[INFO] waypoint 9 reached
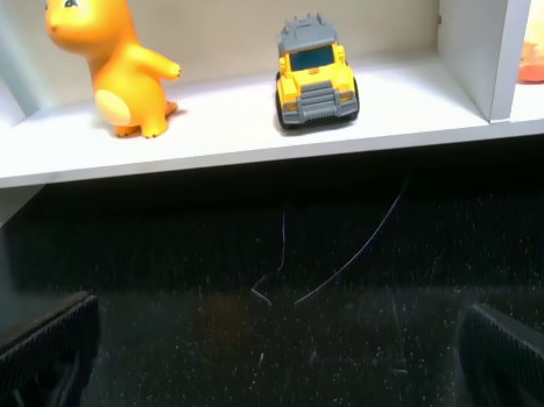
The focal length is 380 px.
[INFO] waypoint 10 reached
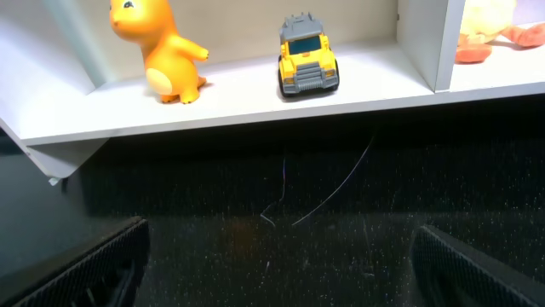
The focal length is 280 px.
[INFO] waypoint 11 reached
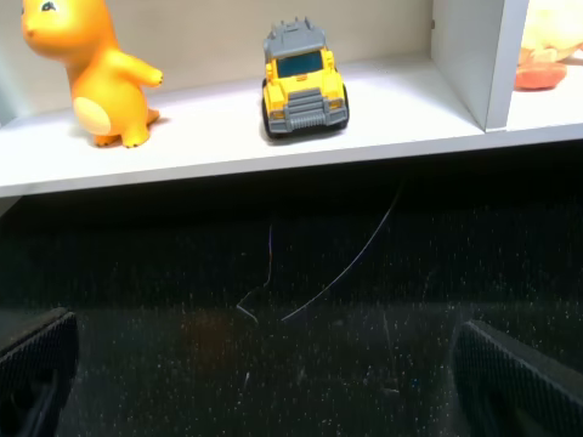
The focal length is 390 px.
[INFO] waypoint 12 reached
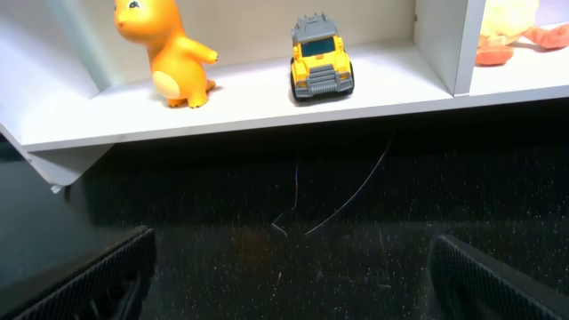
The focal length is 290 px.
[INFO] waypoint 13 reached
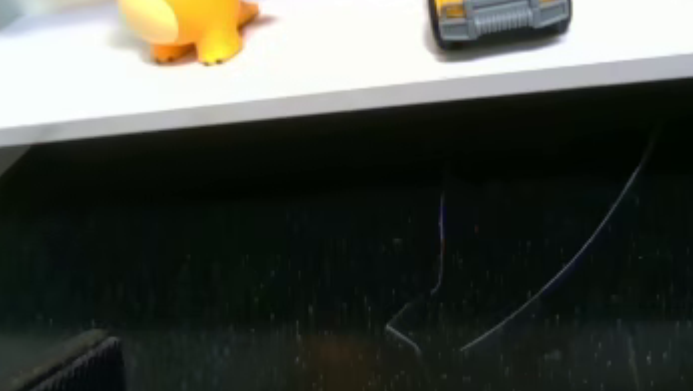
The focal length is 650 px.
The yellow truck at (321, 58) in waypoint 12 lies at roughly 277 mm from the camera.
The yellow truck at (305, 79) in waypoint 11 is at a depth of 280 mm.
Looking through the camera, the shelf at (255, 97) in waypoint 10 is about 334 mm away.
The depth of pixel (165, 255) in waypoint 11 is 360 mm.
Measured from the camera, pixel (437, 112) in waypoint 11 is 309 mm away.
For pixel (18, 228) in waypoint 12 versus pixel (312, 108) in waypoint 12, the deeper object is pixel (18, 228) in waypoint 12.
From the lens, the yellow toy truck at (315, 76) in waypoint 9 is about 278 mm away.
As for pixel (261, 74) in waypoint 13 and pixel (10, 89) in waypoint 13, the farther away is pixel (10, 89) in waypoint 13.
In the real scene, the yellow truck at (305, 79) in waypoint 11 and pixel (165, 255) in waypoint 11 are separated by 201 mm, point to point.
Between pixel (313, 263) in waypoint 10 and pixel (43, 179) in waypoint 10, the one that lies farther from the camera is pixel (43, 179) in waypoint 10.
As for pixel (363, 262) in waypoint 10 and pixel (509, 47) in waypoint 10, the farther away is pixel (509, 47) in waypoint 10.
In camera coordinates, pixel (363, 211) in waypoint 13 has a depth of 378 mm.
